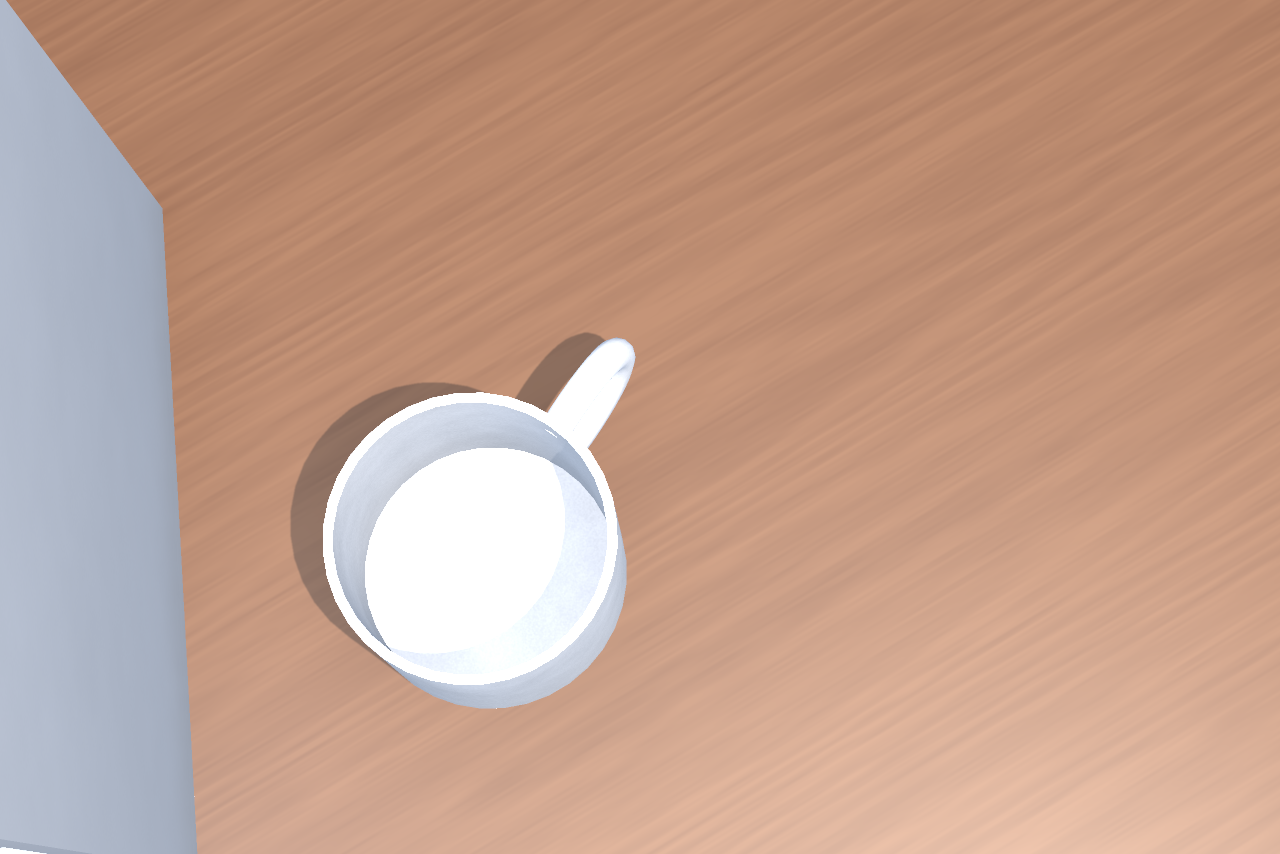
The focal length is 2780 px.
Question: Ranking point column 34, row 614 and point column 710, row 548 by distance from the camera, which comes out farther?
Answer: point column 710, row 548

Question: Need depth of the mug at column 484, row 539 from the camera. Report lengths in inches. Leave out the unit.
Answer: 35.4

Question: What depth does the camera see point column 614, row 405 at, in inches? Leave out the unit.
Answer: 34.8

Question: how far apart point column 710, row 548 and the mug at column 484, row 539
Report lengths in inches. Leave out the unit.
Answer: 2.9

